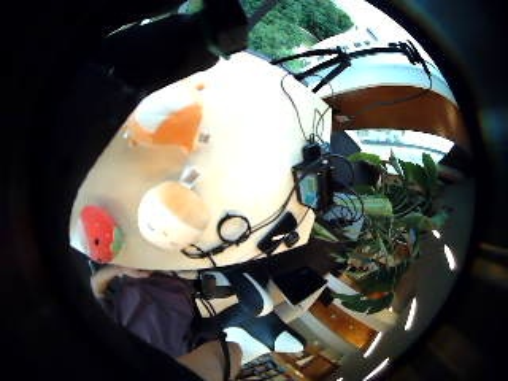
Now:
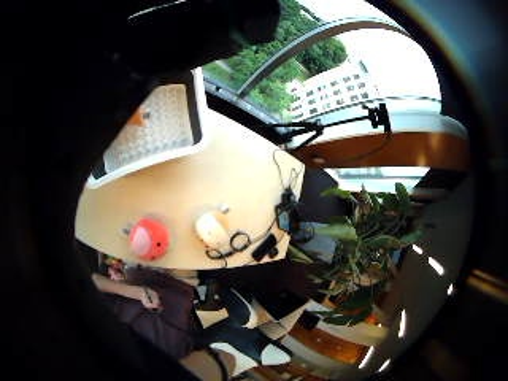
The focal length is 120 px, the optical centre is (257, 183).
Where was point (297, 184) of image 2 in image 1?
[324, 133]
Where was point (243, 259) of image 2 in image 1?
[244, 253]
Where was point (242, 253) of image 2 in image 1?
[239, 245]
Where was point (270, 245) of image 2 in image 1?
[287, 229]
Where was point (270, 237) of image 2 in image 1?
[287, 217]
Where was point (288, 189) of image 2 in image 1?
[311, 140]
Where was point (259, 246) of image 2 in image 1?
[269, 233]
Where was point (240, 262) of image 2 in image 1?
[239, 258]
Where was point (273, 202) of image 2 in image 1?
[290, 162]
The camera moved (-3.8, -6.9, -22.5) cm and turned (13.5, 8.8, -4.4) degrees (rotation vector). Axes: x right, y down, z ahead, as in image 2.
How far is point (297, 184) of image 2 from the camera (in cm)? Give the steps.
Match in image 1: (324, 133)
Lens distortion: too large to triangulate
Estimated depth ≈ 68.3 cm
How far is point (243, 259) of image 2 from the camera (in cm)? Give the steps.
Match in image 1: (244, 253)
Lens distortion: too large to triangulate
Estimated depth ≈ 48.9 cm
